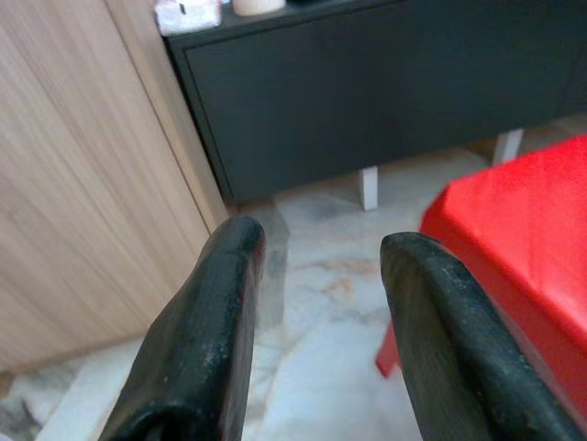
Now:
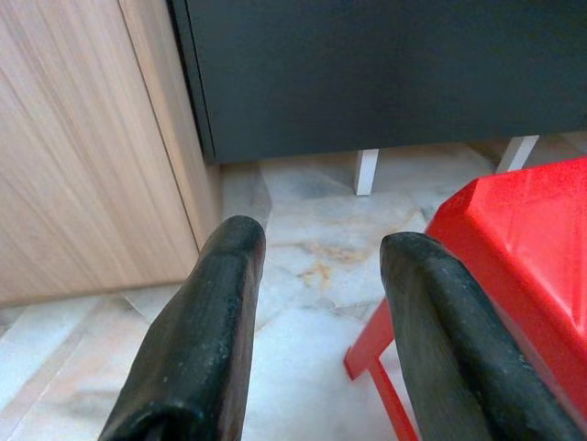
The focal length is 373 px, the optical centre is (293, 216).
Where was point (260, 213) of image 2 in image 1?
[279, 241]
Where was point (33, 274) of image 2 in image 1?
[94, 322]
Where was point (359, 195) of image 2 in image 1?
[367, 210]
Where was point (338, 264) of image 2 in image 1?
[358, 275]
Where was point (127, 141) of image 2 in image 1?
[163, 198]
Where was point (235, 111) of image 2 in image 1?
[245, 156]
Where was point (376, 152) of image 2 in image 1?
[375, 168]
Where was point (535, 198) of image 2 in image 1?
[497, 192]
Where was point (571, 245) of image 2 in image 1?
[528, 225]
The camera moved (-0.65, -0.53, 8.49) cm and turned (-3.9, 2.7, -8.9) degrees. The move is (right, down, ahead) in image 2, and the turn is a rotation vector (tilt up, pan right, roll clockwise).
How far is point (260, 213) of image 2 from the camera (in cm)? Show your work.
In image 1: (279, 241)
Lens distortion: small
With the camera's turn undone = (279, 241) rotated by (3.9, -2.7, 8.9) degrees = (260, 212)
Shift in y = 212 - 213 = -1 px, too small to triangulate
Depth ≈ 91.5 cm
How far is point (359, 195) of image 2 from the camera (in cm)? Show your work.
In image 1: (367, 210)
Lens distortion: small
With the camera's turn undone = (367, 210) rotated by (3.9, -2.7, 8.9) degrees = (351, 195)
Shift in x = 351 - 359 = -8 px, too small to triangulate
Depth ≈ 95.9 cm
